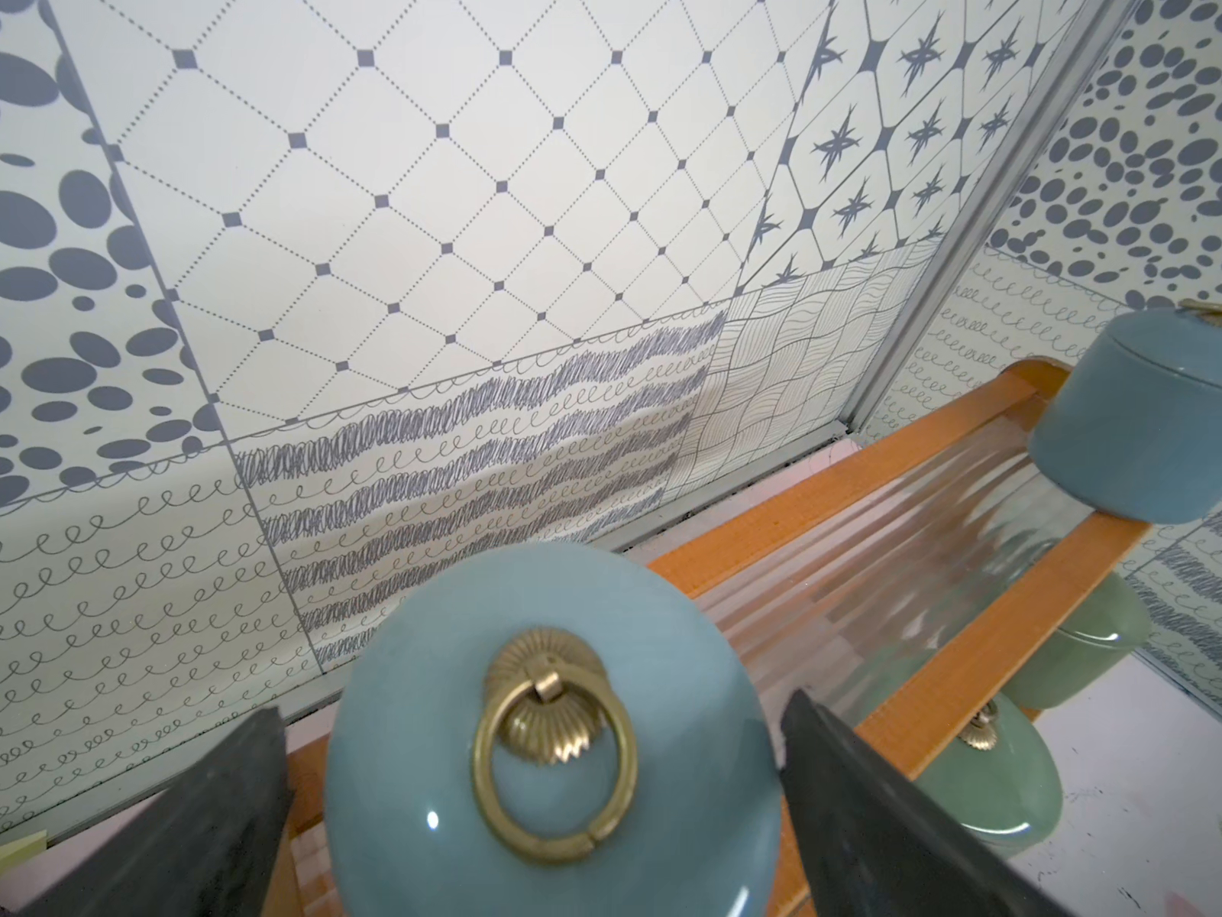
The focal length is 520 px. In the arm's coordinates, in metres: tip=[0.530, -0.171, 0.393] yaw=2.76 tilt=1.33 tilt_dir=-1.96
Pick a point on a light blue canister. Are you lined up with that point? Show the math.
Light blue canister: at (545, 638)
Spot straight below the gripper: (539, 737)
Offset right in the picture ≈ 0.000 m
Offset up in the picture ≈ 0.008 m
Picture right, in the arm's axes = (cos(yaw), sin(yaw)) = (cos(2.76), sin(2.76)) = (-0.928, 0.372)
Picture up, in the arm's axes = (-sin(yaw), cos(yaw)) = (-0.372, -0.928)
Move = offset right × picture right + offset up × picture up = 0.000 × (-0.928, 0.372) + 0.008 × (-0.372, -0.928) = (-0.003, -0.007) m
Goal = tip + move = (0.530, -0.171) + (-0.003, -0.007) = (0.527, -0.178) m
Distance to move = √((-0.003)² + (-0.007)²) = 0.008 m
Lined up (within 0.02 m)? 0.008 < 0.02, so yes
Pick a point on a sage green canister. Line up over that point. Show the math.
Sage green canister: at (1106, 628)
Spot straight below the gripper: (539, 737)
Offset right in the picture ≈ 0.324 m
Offset up in the picture ≈ 0.116 m
Picture right, in the arm's axes = (cos(yaw), sin(yaw)) = (cos(2.76), sin(2.76)) = (-0.928, 0.372)
Picture up, in the arm's axes = (-sin(yaw), cos(yaw)) = (-0.372, -0.928)
Move = offset right × picture right + offset up × picture up = 0.324 × (-0.928, 0.372) + 0.116 × (-0.372, -0.928) = (-0.344, 0.013) m
Goal = tip + move = (0.530, -0.171) + (-0.344, 0.013) = (0.186, -0.158) m
Distance to move = √((-0.344)² + 0.013²) = 0.344 m
Lined up before moving (within 0.02 m)? 0.344 ≥ 0.02, so no
